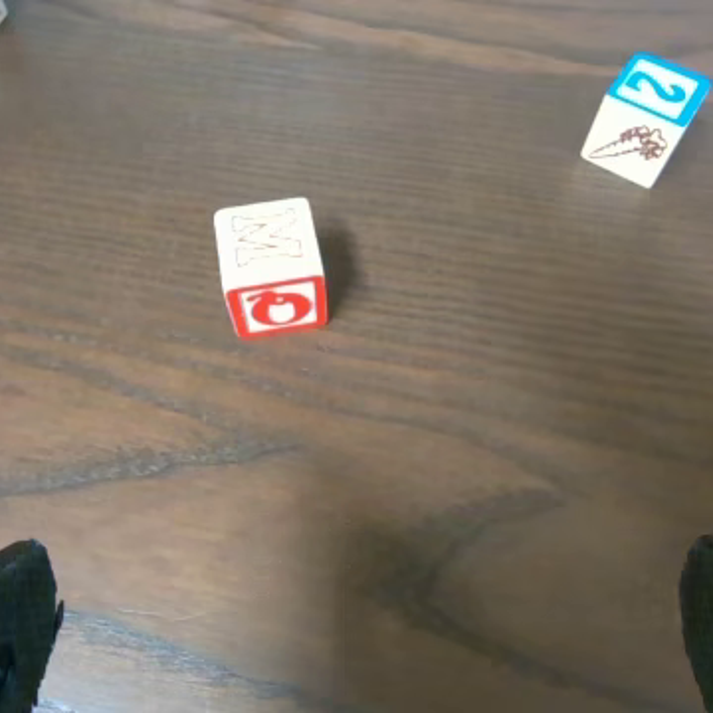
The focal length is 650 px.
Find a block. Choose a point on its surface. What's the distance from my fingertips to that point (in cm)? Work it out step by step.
Where the fingertips would meet: pixel (357, 589), depth: about 9.5 cm
Block: pixel (656, 96), depth: about 22.2 cm
Ahead = object depth - fingertip depth = 22.2 - 9.5 = 12.7 cm
Right of the fingertips: about 10.4 cm
Down from the fingertips: about -12.5 cm
Straight-line distance = sqrt(ahead^2 + right^2 + down^2) = sqrt(12.7^2 + 10.4^2 + (-12.5)^2) = 20.6 cm
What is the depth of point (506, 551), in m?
0.180
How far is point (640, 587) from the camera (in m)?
0.176
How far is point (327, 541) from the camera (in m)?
0.182
